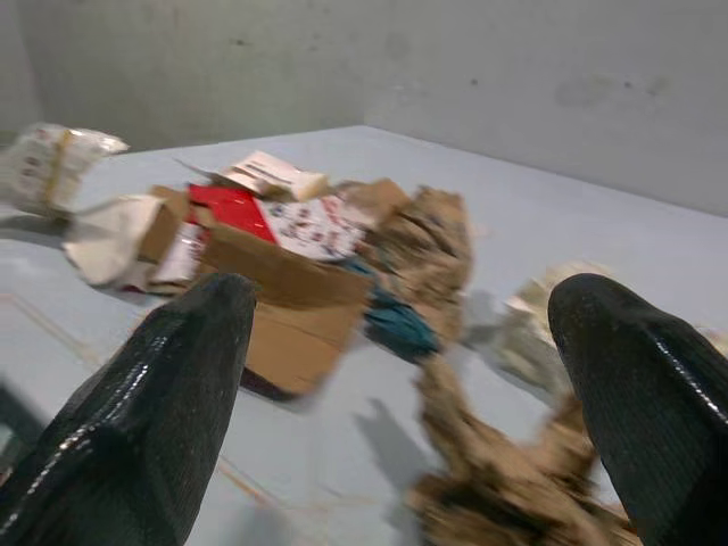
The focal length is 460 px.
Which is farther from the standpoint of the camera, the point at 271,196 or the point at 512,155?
the point at 512,155

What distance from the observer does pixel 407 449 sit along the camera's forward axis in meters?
0.213

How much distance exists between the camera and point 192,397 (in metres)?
0.069

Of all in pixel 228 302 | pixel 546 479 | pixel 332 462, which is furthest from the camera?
pixel 332 462

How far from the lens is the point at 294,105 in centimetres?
99.3

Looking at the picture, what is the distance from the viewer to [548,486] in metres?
0.149

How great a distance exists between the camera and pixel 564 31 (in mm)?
806

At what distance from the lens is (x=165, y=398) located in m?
0.061

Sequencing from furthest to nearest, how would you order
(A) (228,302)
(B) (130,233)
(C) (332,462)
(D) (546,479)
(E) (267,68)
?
1. (E) (267,68)
2. (B) (130,233)
3. (C) (332,462)
4. (D) (546,479)
5. (A) (228,302)

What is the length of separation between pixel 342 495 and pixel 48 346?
6.76 inches

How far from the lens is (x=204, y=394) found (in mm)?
74

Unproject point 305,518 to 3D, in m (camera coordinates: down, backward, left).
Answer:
(0.096, -0.177, 0.022)

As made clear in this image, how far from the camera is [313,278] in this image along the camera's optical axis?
28.3 centimetres

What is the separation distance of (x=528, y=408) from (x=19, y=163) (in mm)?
369

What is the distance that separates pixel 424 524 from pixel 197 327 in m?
0.136

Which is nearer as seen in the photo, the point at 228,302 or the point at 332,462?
the point at 228,302

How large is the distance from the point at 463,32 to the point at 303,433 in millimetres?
821

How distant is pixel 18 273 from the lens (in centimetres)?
29.2

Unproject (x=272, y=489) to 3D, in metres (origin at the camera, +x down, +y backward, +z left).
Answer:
(0.089, -0.186, 0.036)

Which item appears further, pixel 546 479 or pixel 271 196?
pixel 271 196

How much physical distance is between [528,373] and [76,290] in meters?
0.277

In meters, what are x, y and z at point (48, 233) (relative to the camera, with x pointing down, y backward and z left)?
(-0.026, -0.341, 0.232)

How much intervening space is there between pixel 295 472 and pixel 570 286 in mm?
147
